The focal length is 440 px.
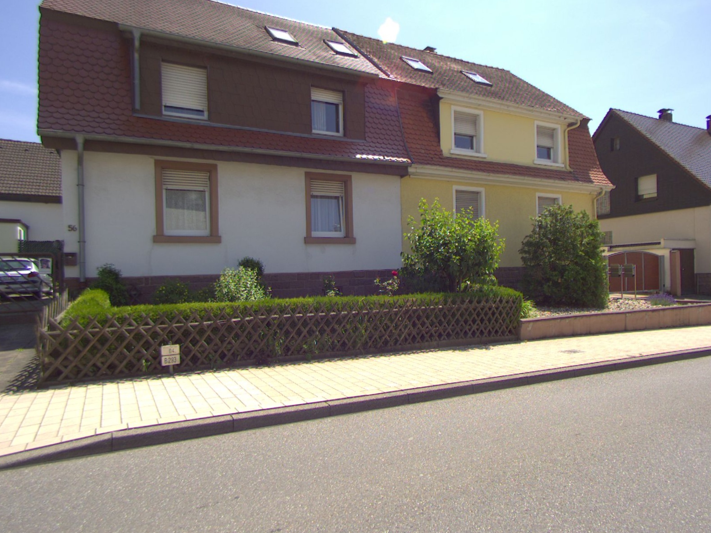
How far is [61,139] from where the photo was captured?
8.82m

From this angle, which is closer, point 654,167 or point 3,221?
point 3,221

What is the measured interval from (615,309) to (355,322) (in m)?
6.99

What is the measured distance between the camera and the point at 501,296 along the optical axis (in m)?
8.82

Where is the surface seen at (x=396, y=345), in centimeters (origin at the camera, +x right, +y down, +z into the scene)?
(72, 132, 776)

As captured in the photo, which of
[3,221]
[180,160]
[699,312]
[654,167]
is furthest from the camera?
[654,167]

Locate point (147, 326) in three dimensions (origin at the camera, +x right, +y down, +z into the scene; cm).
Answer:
(-270, 75, 574)

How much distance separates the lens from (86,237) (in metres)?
9.36

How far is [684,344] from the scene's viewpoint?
8429 mm

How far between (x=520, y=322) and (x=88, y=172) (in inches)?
373

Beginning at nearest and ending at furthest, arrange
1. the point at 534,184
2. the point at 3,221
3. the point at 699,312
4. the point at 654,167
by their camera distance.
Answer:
the point at 699,312
the point at 534,184
the point at 3,221
the point at 654,167

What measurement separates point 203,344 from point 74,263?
16.1 feet

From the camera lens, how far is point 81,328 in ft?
17.9

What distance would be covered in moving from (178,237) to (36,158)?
69.2 ft

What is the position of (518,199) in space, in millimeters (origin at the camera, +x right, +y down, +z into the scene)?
(5509, -2171, 15042)

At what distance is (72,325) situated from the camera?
17.9 feet

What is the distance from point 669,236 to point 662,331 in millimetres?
12750

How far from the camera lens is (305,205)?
11.6m

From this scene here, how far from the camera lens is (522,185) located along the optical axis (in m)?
15.2

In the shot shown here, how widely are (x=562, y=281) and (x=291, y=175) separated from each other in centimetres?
798

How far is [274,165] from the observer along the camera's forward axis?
36.8 feet

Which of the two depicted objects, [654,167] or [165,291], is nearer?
[165,291]
